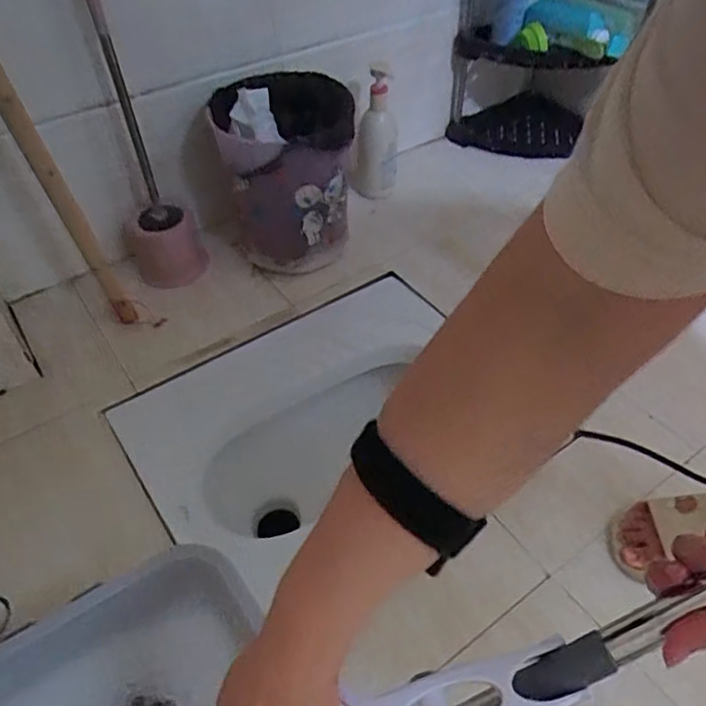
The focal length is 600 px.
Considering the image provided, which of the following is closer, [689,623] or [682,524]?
[689,623]

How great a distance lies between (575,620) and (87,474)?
2.163 feet

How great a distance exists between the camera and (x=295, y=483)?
3.386 ft

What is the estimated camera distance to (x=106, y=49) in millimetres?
829

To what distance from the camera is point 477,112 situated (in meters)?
1.478

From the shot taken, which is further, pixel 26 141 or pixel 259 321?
pixel 259 321

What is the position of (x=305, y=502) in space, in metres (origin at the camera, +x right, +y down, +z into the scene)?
(-0.082, 0.259, 1.045)

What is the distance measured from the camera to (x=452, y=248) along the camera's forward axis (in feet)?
3.874

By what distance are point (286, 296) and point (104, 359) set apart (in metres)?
0.329

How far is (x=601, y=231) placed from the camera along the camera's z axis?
22.8 cm

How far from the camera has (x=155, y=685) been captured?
0.545 metres

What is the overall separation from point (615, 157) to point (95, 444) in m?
0.851

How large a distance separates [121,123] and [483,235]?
26.78 inches

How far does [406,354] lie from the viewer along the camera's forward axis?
40.22 inches

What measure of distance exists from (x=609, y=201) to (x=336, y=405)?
2.690ft

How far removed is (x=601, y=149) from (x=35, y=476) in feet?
2.765

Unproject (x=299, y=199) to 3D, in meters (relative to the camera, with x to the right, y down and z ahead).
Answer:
(-0.090, -0.256, 1.009)

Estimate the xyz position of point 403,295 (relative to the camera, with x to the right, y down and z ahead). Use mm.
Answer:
(93, -106, 1109)

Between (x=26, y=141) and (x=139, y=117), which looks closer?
(x=26, y=141)

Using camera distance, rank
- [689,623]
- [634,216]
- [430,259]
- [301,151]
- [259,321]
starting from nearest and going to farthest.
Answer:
[634,216], [689,623], [301,151], [259,321], [430,259]

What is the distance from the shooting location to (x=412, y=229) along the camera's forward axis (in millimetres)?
1235

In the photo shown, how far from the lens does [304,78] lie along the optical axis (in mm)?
1031

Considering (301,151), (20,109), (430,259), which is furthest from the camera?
(430,259)
